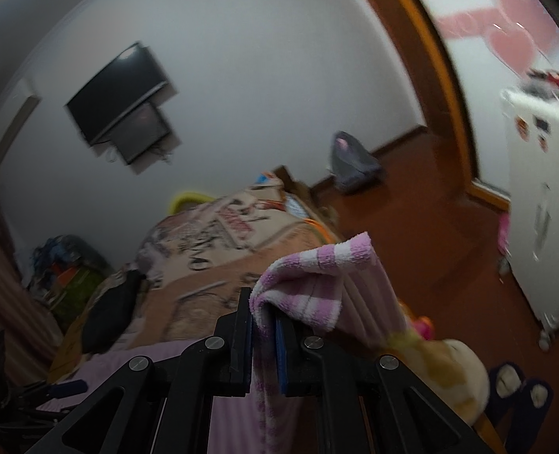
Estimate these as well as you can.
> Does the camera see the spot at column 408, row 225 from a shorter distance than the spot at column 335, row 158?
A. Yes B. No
A
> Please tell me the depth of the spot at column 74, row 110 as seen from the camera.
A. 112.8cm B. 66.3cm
A
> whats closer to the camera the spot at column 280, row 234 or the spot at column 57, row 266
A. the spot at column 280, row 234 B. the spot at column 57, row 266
A
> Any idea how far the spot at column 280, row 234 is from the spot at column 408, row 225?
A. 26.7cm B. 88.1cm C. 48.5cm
B
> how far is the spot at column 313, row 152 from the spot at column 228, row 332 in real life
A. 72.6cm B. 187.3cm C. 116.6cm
B
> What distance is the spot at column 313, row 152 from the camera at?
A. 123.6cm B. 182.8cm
B
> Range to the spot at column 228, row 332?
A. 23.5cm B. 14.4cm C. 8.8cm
C
